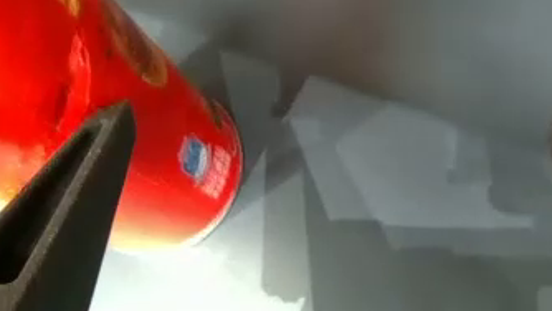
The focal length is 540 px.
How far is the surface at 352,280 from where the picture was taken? 19.8 cm
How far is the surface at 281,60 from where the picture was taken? 23.6 cm
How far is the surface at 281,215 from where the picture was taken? 21.2 cm
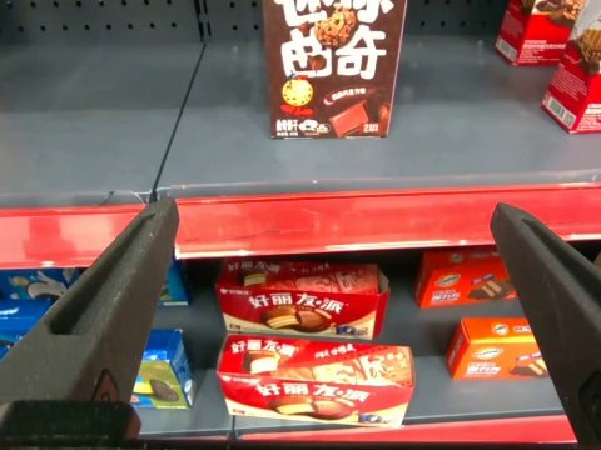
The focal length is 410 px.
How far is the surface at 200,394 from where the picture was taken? 60.7 cm
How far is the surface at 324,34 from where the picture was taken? 26.9 cm
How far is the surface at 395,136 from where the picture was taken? 32.0 cm
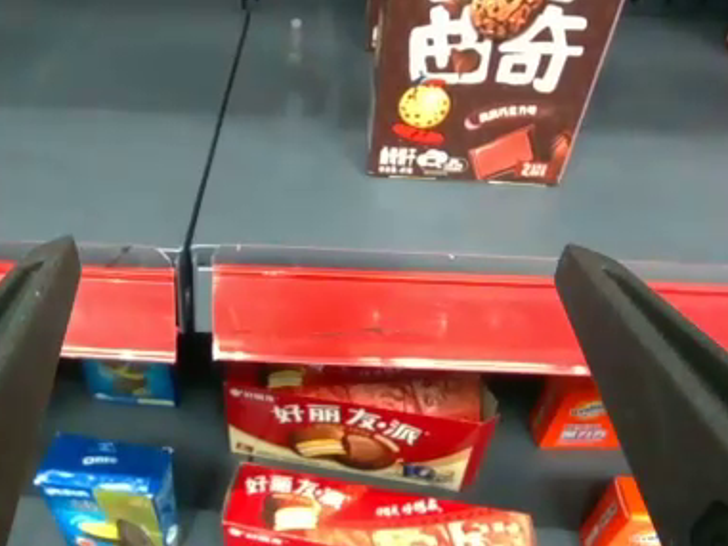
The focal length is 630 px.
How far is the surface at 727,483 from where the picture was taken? 8.3 cm
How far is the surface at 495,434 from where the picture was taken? 70.6 cm
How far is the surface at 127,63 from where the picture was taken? 39.7 cm
